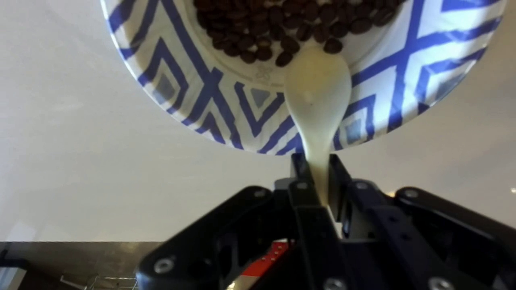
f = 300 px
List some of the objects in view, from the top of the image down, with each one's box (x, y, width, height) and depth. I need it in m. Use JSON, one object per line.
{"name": "brown coffee bean", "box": [372, 7, 23, 20], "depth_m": 0.145}
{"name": "brown coffee bean", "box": [283, 14, 21, 15], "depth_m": 0.150}
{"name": "brown coffee bean", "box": [349, 18, 23, 16], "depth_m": 0.149}
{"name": "brown coffee bean", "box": [329, 21, 19, 17], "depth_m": 0.152}
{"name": "brown coffee bean", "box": [296, 23, 17, 18], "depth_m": 0.154}
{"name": "brown coffee bean", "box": [313, 23, 17, 20], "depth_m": 0.155}
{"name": "brown coffee bean", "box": [269, 25, 17, 16], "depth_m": 0.154}
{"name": "brown coffee bean", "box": [237, 35, 18, 16], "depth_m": 0.156}
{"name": "brown coffee bean", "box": [280, 36, 20, 18], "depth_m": 0.159}
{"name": "brown coffee bean", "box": [323, 38, 20, 16], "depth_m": 0.157}
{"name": "brown coffee bean", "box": [224, 45, 17, 12], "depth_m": 0.159}
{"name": "brown coffee bean", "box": [256, 48, 17, 13], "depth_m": 0.161}
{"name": "brown coffee bean", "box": [275, 51, 18, 16], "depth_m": 0.163}
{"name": "brown coffee bean", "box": [240, 51, 16, 13], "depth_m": 0.162}

